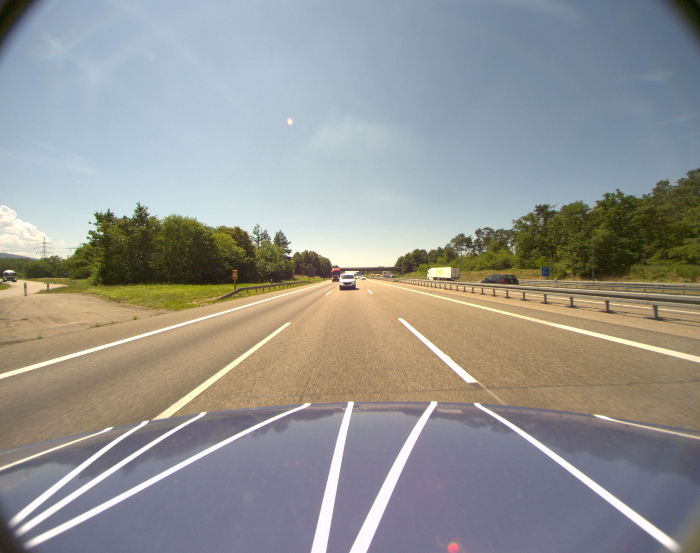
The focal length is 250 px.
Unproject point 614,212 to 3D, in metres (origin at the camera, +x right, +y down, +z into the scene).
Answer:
(49.36, -12.58, 46.06)

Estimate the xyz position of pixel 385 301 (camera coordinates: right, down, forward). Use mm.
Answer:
(2064, 1308, 14738)

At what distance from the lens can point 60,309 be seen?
1310cm

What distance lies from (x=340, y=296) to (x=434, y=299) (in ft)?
25.5

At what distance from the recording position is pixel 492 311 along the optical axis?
31.9ft

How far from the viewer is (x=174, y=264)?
3593cm

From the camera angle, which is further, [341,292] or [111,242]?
[111,242]

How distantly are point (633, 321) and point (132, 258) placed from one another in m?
47.2

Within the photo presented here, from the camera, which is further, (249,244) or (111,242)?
(249,244)

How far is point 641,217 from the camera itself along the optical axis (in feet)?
137

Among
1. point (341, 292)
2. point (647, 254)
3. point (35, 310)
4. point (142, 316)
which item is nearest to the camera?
point (142, 316)

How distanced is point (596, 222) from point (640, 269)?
15.6 meters

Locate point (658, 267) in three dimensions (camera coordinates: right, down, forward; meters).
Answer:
(45.34, -1.78, 36.32)

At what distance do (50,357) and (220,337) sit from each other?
11.4 ft

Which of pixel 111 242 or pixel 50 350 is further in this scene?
pixel 111 242

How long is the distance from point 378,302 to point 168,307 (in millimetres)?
11491

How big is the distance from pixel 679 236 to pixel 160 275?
79.1 meters

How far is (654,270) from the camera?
3670 cm

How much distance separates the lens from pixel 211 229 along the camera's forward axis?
130 ft

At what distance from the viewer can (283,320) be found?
957 cm

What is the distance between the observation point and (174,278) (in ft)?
111

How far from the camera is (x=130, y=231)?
30529 millimetres

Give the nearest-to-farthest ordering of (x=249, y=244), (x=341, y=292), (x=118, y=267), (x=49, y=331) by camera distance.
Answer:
1. (x=49, y=331)
2. (x=341, y=292)
3. (x=118, y=267)
4. (x=249, y=244)
